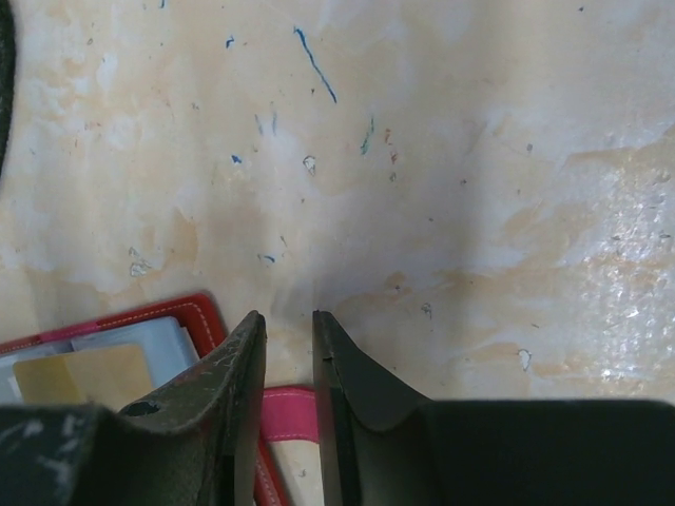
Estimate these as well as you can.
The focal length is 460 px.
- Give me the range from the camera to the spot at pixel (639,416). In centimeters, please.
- Its depth is about 3.5 cm.
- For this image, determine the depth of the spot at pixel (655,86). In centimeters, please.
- It's about 11.0 cm away.
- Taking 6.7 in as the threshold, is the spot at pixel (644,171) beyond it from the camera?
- no
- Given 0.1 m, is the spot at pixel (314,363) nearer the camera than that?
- no
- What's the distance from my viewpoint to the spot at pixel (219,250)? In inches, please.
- Estimated at 6.2 in.
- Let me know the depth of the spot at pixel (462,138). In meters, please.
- Somewhere near 0.125 m.
